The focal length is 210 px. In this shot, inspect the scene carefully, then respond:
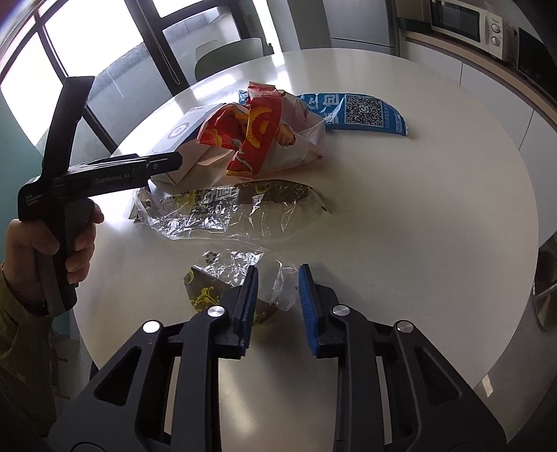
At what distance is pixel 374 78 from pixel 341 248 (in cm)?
31.9

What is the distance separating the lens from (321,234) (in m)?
0.144

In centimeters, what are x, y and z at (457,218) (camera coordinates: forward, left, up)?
(11.9, -13.5, 0.1)

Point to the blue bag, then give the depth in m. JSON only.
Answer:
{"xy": [359, 112], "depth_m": 0.195}

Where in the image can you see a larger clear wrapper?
(236, 212)

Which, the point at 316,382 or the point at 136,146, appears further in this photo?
the point at 136,146

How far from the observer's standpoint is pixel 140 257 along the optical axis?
17.8cm

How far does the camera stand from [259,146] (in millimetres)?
140

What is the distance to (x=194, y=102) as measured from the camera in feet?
1.309

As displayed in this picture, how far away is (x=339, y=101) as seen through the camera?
204 mm

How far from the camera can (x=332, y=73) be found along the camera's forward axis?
1.041 ft

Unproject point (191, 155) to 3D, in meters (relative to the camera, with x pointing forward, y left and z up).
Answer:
(0.221, 0.097, 0.074)

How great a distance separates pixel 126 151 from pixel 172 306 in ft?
1.297

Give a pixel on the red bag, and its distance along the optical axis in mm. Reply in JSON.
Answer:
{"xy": [258, 132], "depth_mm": 135}

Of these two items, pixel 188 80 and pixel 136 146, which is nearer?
pixel 136 146

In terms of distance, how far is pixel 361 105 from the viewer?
0.195 m

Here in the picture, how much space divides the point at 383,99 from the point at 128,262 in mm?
366

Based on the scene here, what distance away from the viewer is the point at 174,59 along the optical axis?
1.290 meters

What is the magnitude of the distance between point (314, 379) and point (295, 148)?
14.7cm

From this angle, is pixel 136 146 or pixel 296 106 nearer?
pixel 296 106
